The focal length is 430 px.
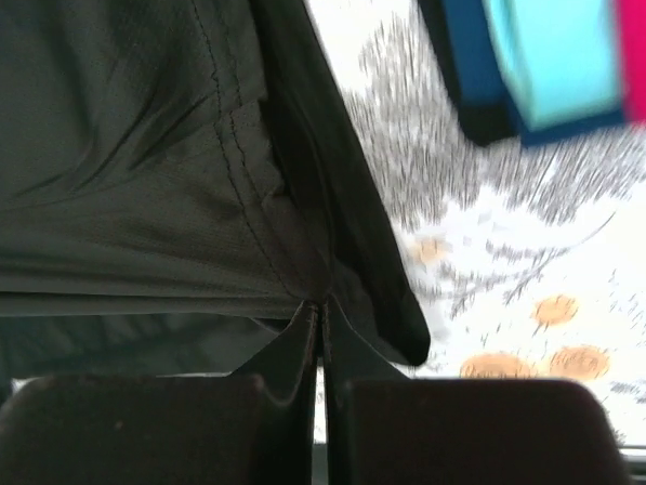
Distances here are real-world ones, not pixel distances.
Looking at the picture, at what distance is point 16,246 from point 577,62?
0.927 feet

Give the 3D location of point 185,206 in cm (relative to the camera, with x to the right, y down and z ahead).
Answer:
(-6.6, -1.7, 20.5)

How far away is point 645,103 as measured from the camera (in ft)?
0.335

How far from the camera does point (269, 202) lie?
19.3 centimetres

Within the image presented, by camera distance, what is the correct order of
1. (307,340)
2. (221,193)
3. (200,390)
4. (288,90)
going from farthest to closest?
(221,193), (288,90), (307,340), (200,390)

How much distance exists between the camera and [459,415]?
32mm

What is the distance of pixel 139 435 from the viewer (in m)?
0.031

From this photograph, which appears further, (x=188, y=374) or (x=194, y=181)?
(x=188, y=374)

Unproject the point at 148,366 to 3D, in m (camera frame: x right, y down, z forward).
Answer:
(-0.121, 0.086, 0.294)

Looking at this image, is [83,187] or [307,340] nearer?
[307,340]

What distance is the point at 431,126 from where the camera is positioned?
16.4 cm

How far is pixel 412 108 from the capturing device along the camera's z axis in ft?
0.530

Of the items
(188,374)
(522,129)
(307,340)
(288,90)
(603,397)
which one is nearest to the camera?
(307,340)

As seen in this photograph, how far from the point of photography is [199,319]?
264 millimetres

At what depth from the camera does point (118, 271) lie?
239 mm

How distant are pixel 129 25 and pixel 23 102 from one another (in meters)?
0.074

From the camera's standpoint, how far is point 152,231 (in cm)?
21.6

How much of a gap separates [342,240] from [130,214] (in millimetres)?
109

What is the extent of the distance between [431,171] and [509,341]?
0.103 meters

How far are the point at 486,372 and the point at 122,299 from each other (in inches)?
8.48

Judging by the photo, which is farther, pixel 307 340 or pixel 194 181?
pixel 194 181

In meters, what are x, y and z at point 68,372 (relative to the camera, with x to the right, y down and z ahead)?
(-0.192, 0.099, 0.318)

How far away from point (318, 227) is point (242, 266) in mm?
49
